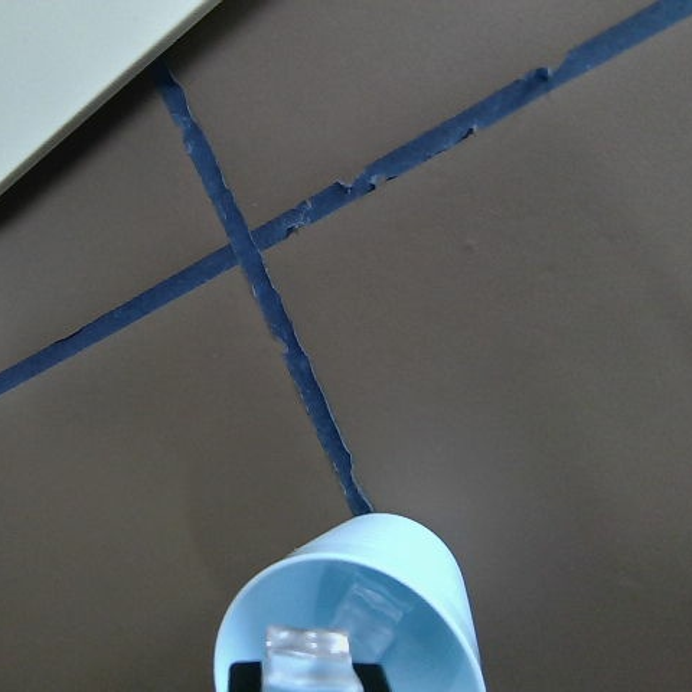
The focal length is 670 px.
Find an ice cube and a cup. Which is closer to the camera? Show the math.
Ice cube: pixel (306, 649), depth ~ 14.5 cm
Cup: pixel (421, 577), depth ~ 18.7 cm
Depths: 14.5 < 18.7
Closer: ice cube
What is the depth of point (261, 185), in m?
0.28
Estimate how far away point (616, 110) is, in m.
0.23
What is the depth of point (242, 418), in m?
0.28
